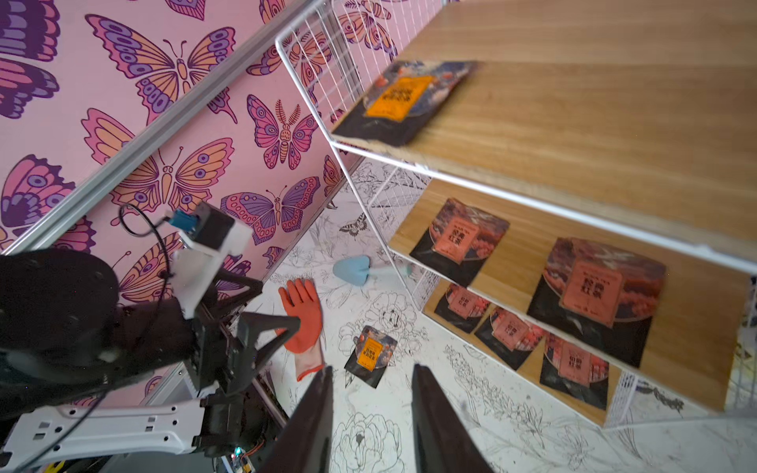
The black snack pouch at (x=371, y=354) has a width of 0.07 meters.
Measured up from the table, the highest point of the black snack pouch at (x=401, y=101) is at 0.42 meters.
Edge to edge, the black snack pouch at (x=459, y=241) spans 0.08 meters.
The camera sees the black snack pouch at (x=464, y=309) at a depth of 0.50 meters.
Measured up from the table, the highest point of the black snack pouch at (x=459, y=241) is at 0.26 meters.
